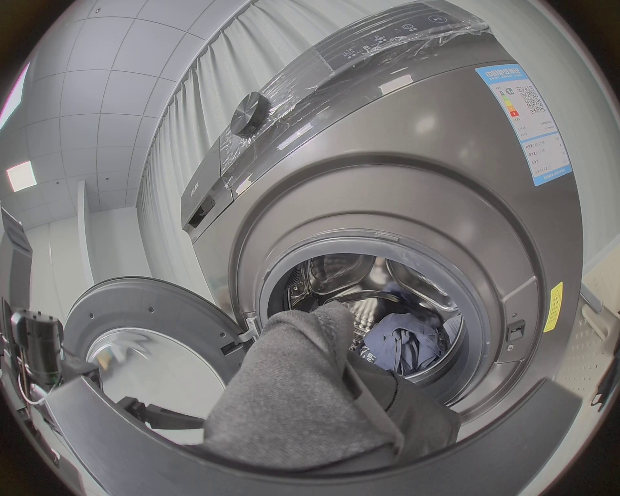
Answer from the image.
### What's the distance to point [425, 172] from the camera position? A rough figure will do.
113 mm

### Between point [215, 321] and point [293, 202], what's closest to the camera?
Point [293, 202]

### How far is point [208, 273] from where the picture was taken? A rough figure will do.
323 mm

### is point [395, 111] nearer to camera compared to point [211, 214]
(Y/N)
Y

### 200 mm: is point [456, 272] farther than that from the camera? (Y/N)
N

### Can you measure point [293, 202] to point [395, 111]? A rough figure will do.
135 mm

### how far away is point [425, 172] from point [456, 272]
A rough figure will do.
89 mm

